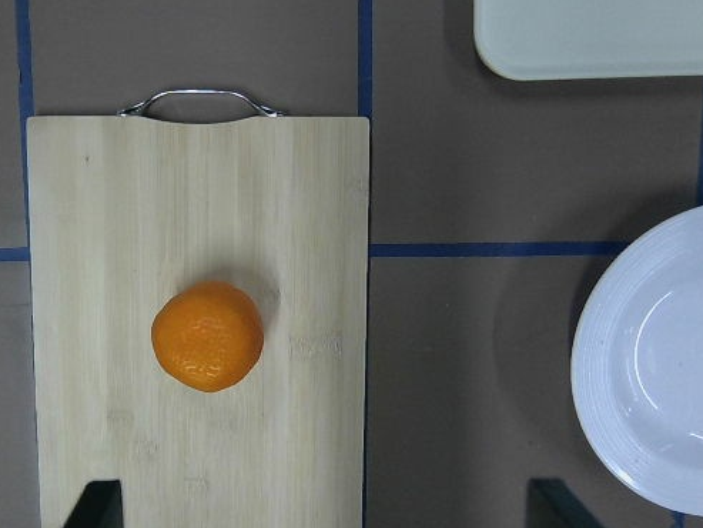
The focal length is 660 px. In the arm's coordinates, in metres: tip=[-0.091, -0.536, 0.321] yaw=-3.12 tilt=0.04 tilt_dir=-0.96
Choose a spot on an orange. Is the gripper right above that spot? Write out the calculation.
Orange: pixel (208, 330)
Spot straight below the gripper: (298, 306)
Offset right in the image ≈ -0.056 m
Offset up in the image ≈ -0.004 m
Image right, in the arm's axes = (cos(yaw), sin(yaw)) = (cos(-3.12), sin(-3.12)) = (-1.000, -0.022)
Image up, in the arm's axes = (-sin(yaw), cos(yaw)) = (0.022, -1.000)
Move = offset right × image right + offset up × image up = -0.056 × (-1.000, -0.022) + (-0.004) × (0.022, -1.000) = (0.056, 0.005) m
Goal = tip + move = (-0.091, -0.536) + (0.056, 0.005) = (-0.035, -0.531) m
Distance to move = √(0.056² + 0.005²) = 0.056 m
Lined up (within 0.02 m)? 0.056 ≥ 0.02, so no
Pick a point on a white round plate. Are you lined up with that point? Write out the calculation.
White round plate: pixel (645, 357)
Spot straight below the gripper: (298, 306)
Offset right in the image ≈ 0.245 m
Offset up in the image ≈ -0.040 m
Image right, in the arm's axes = (cos(yaw), sin(yaw)) = (cos(-3.12), sin(-3.12)) = (-1.000, -0.022)
Image up, in the arm's axes = (-sin(yaw), cos(yaw)) = (0.022, -1.000)
Move = offset right × image right + offset up × image up = 0.245 × (-1.000, -0.022) + (-0.040) × (0.022, -1.000) = (-0.246, 0.035) m
Goal = tip + move = (-0.091, -0.536) + (-0.246, 0.035) = (-0.337, -0.501) m
Distance to move = √((-0.246)² + 0.035²) = 0.248 m
Lined up (within 0.02 m)? 0.248 ≥ 0.02, so no
